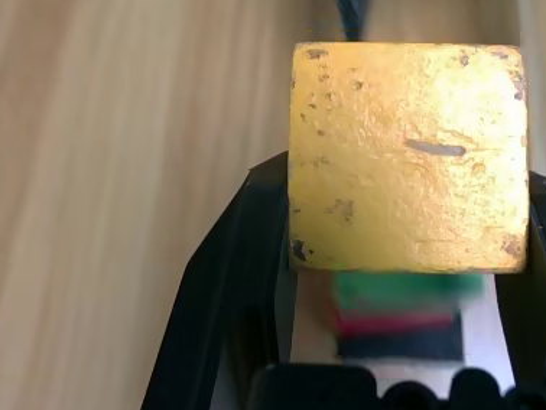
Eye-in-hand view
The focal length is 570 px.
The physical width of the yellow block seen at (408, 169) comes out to 4.2 cm.
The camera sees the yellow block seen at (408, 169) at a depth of 10.1 cm.
